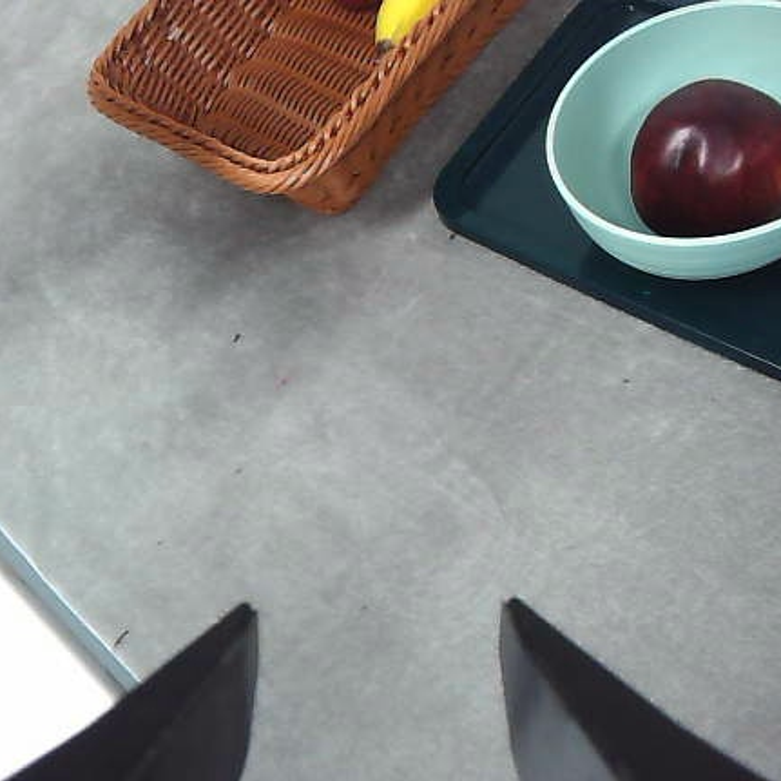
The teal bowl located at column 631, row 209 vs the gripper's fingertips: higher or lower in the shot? higher
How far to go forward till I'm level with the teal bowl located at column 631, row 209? 266 mm
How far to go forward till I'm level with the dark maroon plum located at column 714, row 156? 216 mm
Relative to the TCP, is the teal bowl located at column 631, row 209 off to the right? yep
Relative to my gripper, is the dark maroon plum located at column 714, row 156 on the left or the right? right
